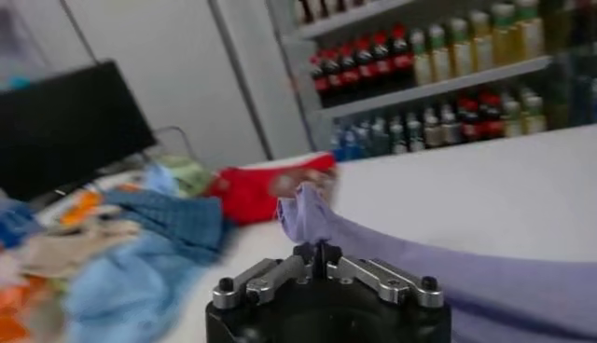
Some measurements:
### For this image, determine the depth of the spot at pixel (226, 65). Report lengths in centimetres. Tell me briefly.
The spot at pixel (226, 65) sits about 211 centimeters away.

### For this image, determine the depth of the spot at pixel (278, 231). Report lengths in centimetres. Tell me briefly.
The spot at pixel (278, 231) sits about 50 centimeters away.

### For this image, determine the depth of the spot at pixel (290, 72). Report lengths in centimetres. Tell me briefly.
The spot at pixel (290, 72) sits about 129 centimeters away.

